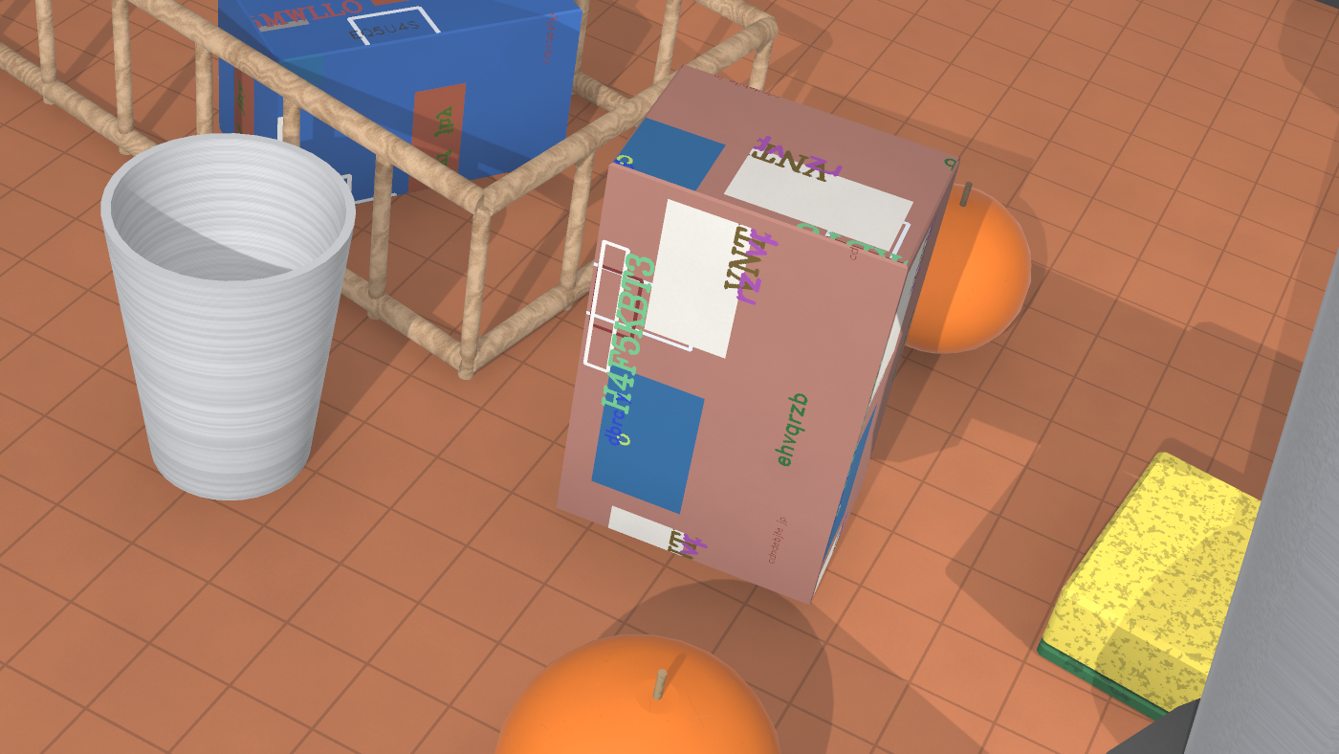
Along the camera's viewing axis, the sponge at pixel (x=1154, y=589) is 25.7 inches out.
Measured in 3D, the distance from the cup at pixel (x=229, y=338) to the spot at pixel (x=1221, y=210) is 18.8 inches.
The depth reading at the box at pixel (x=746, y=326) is 23.8 inches.
